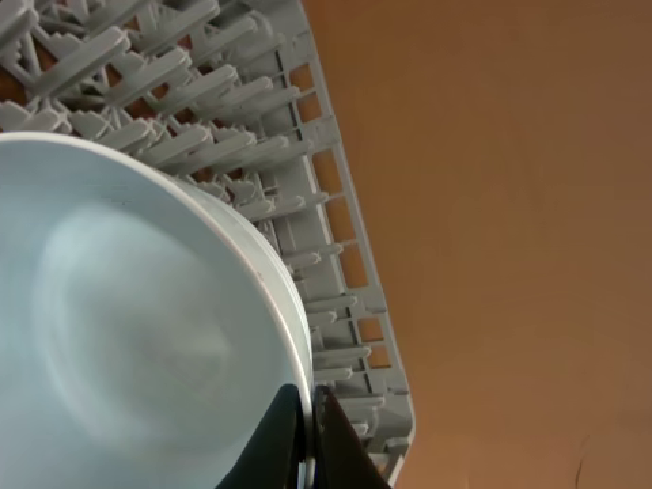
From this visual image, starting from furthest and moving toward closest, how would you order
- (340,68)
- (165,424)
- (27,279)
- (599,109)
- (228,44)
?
(340,68), (599,109), (228,44), (165,424), (27,279)

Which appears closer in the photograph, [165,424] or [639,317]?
[165,424]

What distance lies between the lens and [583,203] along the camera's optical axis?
459 mm

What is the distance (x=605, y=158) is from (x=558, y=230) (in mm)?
81

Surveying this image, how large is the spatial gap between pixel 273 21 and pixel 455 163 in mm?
250

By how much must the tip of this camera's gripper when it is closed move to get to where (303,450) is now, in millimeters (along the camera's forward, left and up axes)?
(-16, -1, -2)

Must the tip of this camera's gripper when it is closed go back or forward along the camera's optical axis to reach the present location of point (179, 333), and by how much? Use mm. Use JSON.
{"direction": "forward", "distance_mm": 63}

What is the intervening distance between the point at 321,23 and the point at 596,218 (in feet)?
1.211

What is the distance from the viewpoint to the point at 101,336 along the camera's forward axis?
15.2 centimetres

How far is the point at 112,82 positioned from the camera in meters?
0.326

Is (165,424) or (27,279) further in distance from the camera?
(165,424)

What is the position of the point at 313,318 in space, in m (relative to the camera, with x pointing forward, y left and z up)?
(0.479, 0.015, -0.080)

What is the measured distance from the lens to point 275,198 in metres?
0.487

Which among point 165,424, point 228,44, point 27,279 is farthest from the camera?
point 228,44

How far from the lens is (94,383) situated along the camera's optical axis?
0.152 metres

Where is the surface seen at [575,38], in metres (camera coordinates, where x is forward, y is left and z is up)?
(0.440, -0.243, 0.201)

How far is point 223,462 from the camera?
0.153m

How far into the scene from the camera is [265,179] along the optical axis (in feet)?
1.584

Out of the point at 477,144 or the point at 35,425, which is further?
the point at 477,144

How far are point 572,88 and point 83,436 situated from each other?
1.628 ft

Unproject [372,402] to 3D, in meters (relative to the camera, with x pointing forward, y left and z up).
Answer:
(0.447, -0.047, -0.160)

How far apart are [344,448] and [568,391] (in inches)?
20.41

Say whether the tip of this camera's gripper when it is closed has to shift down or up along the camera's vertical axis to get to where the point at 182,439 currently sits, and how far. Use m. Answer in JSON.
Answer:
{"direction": "down", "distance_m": 0.037}

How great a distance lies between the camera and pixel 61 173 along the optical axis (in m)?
0.111

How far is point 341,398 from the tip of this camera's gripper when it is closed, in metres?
0.397

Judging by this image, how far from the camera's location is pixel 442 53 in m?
0.482

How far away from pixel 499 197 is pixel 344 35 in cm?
25.5
